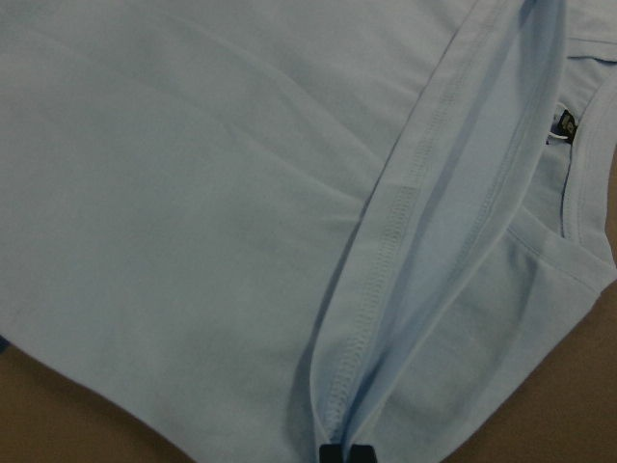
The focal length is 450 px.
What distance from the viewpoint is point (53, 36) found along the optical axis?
26.2 centimetres

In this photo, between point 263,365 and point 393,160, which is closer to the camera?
point 263,365

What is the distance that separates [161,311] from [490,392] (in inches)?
5.90

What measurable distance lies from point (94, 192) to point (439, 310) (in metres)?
0.175

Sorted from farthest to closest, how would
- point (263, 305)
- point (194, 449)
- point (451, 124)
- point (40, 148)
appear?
1. point (451, 124)
2. point (40, 148)
3. point (263, 305)
4. point (194, 449)

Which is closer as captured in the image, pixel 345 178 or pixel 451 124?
pixel 345 178

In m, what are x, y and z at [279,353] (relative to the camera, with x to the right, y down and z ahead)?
(-0.013, 0.054, 0.195)

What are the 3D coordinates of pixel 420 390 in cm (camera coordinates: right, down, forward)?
(4.8, 7.0, 19.4)

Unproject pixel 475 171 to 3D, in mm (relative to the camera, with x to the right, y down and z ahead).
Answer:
(93, -33, 250)

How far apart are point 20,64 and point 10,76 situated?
0.010 metres

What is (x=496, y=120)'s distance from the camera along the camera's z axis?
0.880ft

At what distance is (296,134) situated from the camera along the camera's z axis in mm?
248

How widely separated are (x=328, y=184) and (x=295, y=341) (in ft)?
0.277

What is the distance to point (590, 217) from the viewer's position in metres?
0.246

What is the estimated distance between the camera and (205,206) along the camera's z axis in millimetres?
222

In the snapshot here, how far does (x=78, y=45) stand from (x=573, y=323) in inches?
12.11

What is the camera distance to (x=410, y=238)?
0.218 metres

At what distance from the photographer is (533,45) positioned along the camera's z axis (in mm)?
300

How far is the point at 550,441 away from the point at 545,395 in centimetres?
1.9

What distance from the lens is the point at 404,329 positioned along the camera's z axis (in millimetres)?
200

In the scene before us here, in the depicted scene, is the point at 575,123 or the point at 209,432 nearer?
the point at 209,432

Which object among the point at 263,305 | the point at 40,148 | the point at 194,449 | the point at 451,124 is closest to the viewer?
the point at 194,449

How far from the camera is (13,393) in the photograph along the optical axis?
0.177 meters
